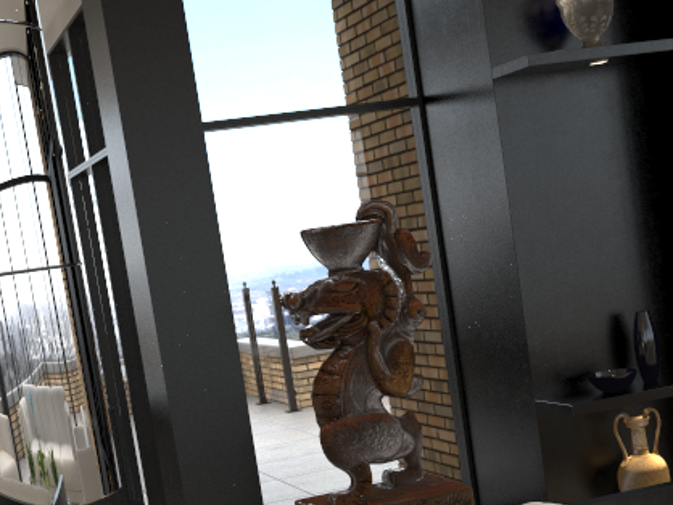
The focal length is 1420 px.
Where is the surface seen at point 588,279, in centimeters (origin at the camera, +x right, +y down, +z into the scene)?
(110, 12, 620)

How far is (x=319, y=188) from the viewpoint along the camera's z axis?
6747mm

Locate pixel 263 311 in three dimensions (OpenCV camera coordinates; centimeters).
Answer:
(-34, 28, 664)

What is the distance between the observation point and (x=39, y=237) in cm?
351

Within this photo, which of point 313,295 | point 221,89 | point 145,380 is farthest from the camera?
point 145,380

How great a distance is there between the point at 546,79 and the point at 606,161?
0.44 m

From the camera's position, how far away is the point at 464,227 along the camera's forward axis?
259 inches

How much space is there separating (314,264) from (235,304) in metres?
0.43

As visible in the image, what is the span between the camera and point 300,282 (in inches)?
264

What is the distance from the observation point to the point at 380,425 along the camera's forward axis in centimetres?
608

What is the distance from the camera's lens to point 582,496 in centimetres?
616

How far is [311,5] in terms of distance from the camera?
266 inches

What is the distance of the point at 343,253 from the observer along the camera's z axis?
6.12m

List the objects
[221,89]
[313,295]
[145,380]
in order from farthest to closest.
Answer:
[145,380], [221,89], [313,295]

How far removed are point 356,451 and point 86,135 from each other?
8.44 feet

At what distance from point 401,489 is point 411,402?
2.24ft

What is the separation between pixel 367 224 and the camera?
20.0 ft

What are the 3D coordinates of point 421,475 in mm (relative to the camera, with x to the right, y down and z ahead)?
(385, 1014, 6409)

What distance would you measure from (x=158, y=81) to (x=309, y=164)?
808 millimetres

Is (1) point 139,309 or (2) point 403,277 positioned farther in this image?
(1) point 139,309

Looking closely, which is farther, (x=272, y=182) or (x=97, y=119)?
(x=97, y=119)

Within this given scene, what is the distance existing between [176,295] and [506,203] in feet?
4.99

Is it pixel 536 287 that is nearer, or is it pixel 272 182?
pixel 536 287
